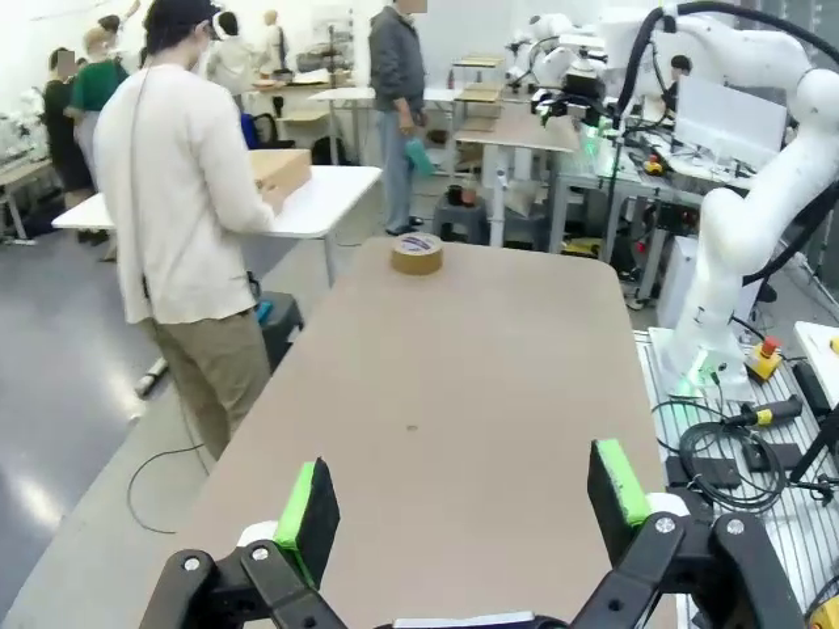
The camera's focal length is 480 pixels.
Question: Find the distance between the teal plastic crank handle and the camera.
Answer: Teal plastic crank handle not visible

